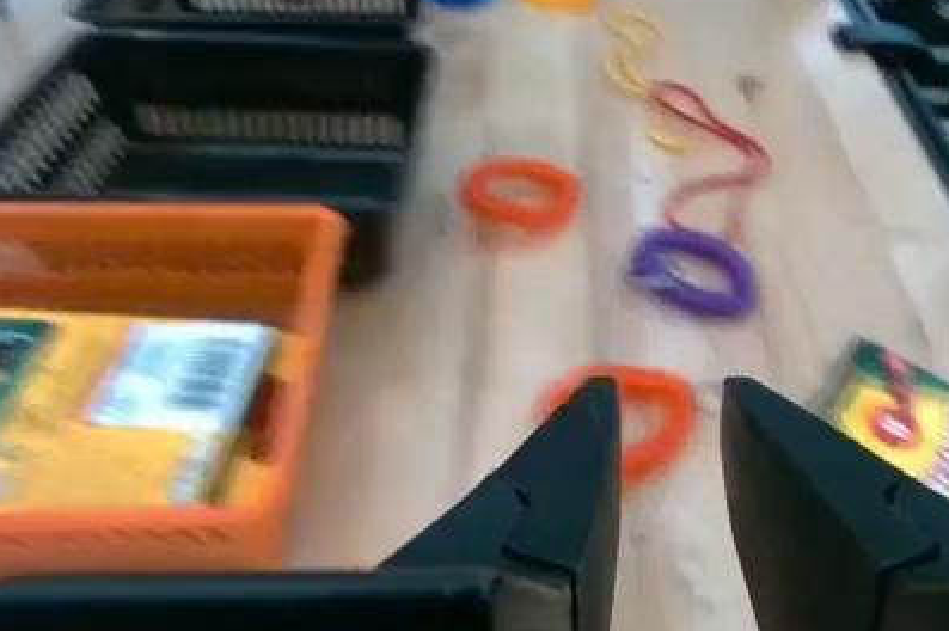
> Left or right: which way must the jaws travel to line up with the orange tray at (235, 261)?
left
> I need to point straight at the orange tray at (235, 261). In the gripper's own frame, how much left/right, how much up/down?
left: 12.9 cm, down: 3.0 cm
